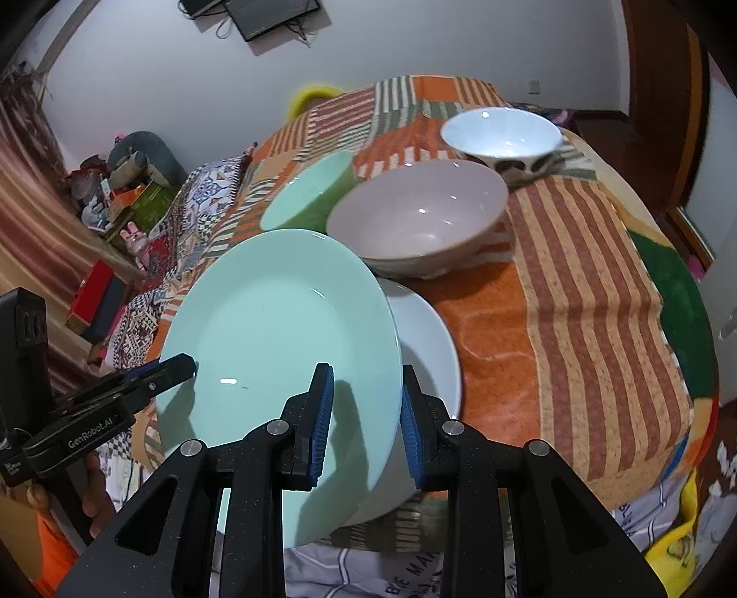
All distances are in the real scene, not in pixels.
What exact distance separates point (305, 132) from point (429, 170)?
579 mm

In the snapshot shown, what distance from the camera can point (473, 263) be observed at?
8.96 inches

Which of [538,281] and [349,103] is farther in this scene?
[349,103]

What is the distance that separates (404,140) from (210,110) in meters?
1.454

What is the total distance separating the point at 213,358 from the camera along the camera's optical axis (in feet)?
0.562

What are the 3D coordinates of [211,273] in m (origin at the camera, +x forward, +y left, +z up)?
(0.183, 0.112, 0.019)

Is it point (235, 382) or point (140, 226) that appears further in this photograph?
point (140, 226)

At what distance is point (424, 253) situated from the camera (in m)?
0.177

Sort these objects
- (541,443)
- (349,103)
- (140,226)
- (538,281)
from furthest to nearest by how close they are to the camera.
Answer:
(140,226)
(349,103)
(538,281)
(541,443)

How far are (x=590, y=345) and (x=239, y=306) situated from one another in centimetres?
24.7

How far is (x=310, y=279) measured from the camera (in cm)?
15.6

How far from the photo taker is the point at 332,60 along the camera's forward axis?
105.9cm

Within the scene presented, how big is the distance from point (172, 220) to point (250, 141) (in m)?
0.857

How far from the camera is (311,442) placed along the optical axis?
72mm

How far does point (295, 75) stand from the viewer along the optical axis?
3.613 ft

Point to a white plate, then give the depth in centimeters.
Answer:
(429, 350), 18.2 centimeters

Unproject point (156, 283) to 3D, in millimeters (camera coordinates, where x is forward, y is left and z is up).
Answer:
(772, 711, 57)

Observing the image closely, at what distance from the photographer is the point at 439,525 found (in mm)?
130
